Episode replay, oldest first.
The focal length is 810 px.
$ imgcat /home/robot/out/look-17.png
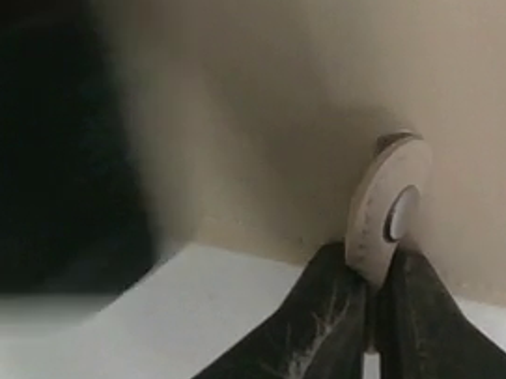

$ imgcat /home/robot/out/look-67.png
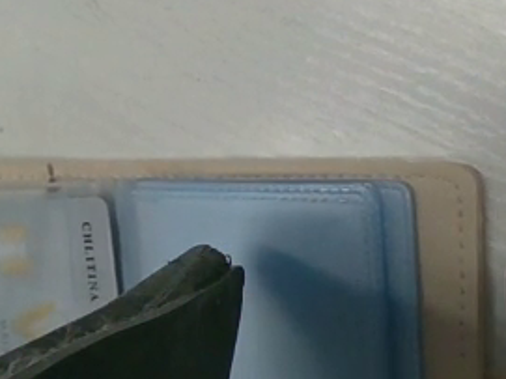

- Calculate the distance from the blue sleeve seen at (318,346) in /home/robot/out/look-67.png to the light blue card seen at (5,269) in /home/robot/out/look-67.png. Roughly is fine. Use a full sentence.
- In the real scene, the blue sleeve seen at (318,346) in /home/robot/out/look-67.png and the light blue card seen at (5,269) in /home/robot/out/look-67.png are separated by 9 cm, point to point.
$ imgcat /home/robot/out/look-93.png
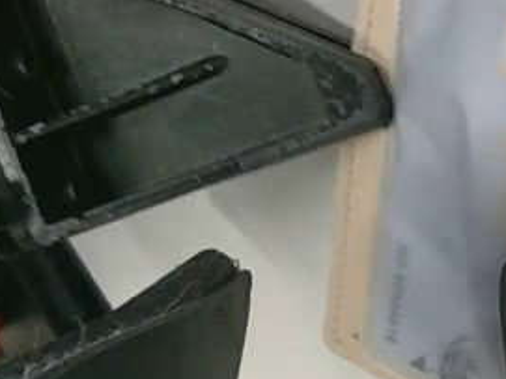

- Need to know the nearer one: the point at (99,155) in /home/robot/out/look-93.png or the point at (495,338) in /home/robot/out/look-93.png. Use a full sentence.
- Looking at the point at (99,155) in /home/robot/out/look-93.png and the point at (495,338) in /home/robot/out/look-93.png, the camera sits closer to the point at (495,338) in /home/robot/out/look-93.png.
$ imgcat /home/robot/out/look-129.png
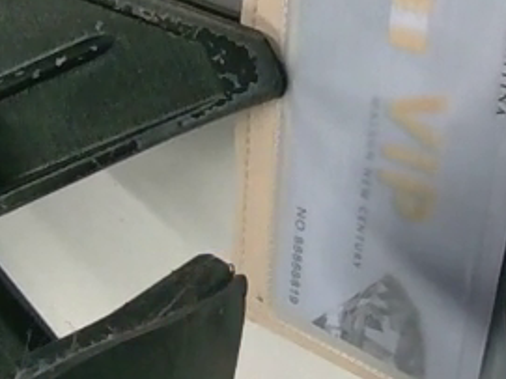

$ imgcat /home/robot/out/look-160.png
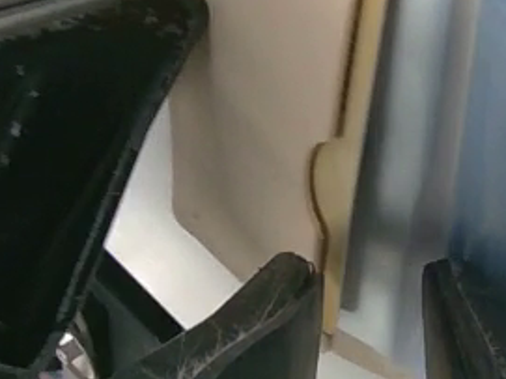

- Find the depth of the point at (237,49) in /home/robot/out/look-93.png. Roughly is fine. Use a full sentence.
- Relative to the camera, the point at (237,49) in /home/robot/out/look-93.png sits at a depth of 17 cm.
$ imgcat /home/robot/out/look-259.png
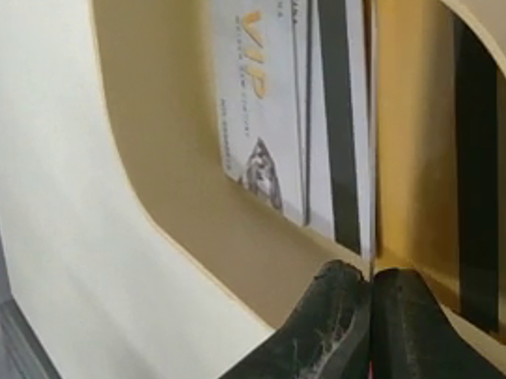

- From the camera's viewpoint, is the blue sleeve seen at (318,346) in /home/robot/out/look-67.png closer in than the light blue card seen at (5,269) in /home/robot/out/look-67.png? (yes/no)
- Yes
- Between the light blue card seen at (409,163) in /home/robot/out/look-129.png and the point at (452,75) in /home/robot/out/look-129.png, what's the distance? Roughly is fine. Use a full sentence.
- The straight-line distance between the light blue card seen at (409,163) in /home/robot/out/look-129.png and the point at (452,75) in /home/robot/out/look-129.png is 2 cm.
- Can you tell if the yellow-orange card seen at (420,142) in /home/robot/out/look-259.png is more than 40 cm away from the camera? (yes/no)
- No
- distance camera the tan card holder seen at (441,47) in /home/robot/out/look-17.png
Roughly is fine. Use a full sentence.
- The scene depth at the tan card holder seen at (441,47) in /home/robot/out/look-17.png is 14 cm.
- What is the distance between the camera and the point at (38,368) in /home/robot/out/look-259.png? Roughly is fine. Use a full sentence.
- The picture puts the point at (38,368) in /home/robot/out/look-259.png at a depth of 77 cm.
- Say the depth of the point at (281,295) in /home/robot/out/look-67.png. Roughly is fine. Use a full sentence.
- The z-distance from the camera to the point at (281,295) in /home/robot/out/look-67.png is 17 cm.
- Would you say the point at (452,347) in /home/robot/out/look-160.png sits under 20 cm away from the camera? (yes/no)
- Yes
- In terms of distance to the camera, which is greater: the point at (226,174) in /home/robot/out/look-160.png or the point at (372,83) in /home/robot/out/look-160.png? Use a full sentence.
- Of the point at (226,174) in /home/robot/out/look-160.png and the point at (372,83) in /home/robot/out/look-160.png, the more remote from the camera is the point at (226,174) in /home/robot/out/look-160.png.
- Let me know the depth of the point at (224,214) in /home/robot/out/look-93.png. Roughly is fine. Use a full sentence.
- The range from the camera to the point at (224,214) in /home/robot/out/look-93.png is 25 cm.
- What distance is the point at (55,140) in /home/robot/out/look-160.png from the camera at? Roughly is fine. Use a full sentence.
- The depth of the point at (55,140) in /home/robot/out/look-160.png is 16 cm.
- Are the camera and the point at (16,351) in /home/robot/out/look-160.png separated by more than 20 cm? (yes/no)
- No
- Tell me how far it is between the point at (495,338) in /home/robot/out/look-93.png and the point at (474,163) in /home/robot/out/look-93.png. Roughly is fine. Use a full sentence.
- Going straight from the point at (495,338) in /home/robot/out/look-93.png to the point at (474,163) in /home/robot/out/look-93.png covers 4 cm.
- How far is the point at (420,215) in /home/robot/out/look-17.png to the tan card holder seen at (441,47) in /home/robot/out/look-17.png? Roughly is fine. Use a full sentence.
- A string stretched from the point at (420,215) in /home/robot/out/look-17.png to the tan card holder seen at (441,47) in /home/robot/out/look-17.png would measure 3 cm.
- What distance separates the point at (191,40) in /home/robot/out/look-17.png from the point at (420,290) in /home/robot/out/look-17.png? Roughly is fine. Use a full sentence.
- The point at (191,40) in /home/robot/out/look-17.png and the point at (420,290) in /home/robot/out/look-17.png sit about 6 cm from each other.
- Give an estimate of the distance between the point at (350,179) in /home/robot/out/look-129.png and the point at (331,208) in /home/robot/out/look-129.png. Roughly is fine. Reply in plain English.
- Straight-line distance, the point at (350,179) in /home/robot/out/look-129.png to the point at (331,208) in /home/robot/out/look-129.png: 1 cm.
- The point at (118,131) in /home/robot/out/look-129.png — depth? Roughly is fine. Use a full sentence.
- Looking through the camera, the point at (118,131) in /home/robot/out/look-129.png is about 18 cm away.
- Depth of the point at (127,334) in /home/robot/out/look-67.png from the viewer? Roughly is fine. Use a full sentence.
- Seen from the camera, the point at (127,334) in /home/robot/out/look-67.png lies at a depth of 10 cm.
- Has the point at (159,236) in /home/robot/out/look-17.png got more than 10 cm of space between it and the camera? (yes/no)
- Yes
